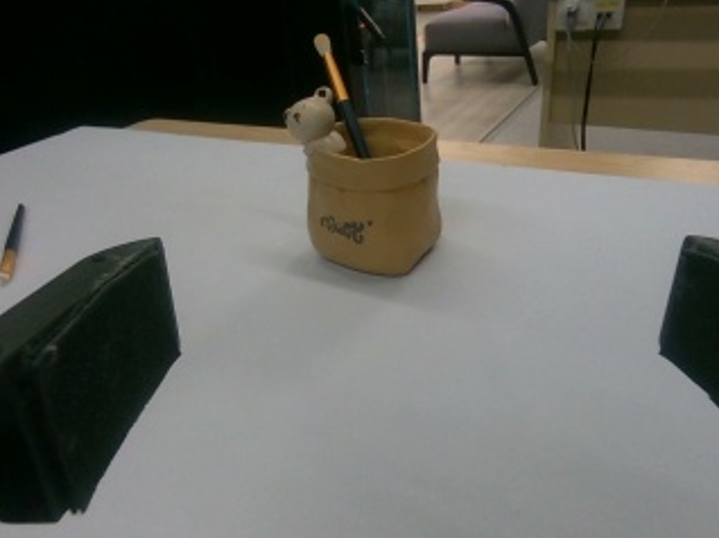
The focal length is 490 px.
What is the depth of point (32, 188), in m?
0.50
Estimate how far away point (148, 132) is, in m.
0.64
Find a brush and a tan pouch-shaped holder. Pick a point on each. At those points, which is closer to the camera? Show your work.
Brush: at (322, 44), depth: about 31.4 cm
Tan pouch-shaped holder: at (371, 195), depth: about 27.2 cm
Depths: 27.2 < 31.4
Closer: tan pouch-shaped holder
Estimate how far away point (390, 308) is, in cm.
27.5
